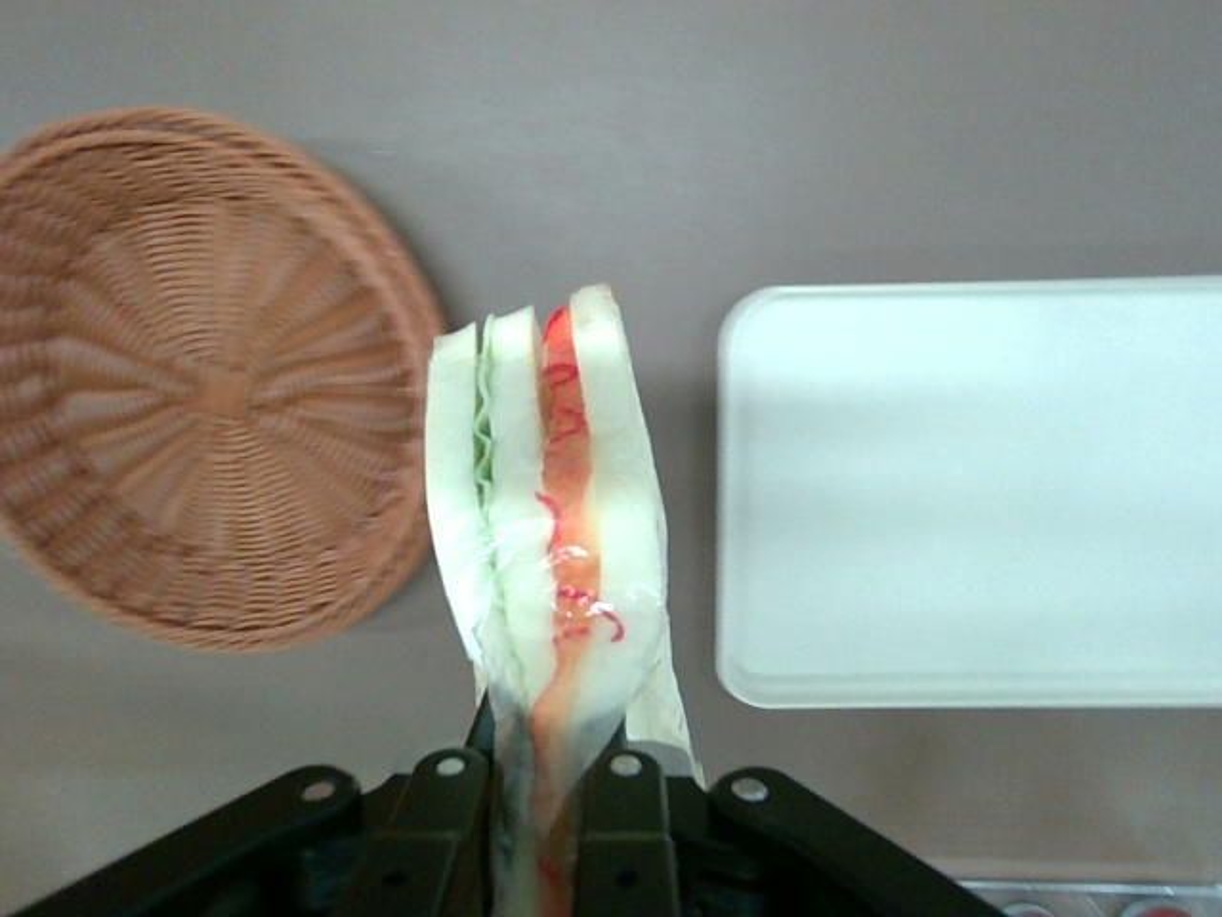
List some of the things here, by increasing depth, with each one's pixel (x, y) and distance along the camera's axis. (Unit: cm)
brown wicker basket: [214, 350], 42.5 cm
white rectangular tray: [1001, 493], 44.5 cm

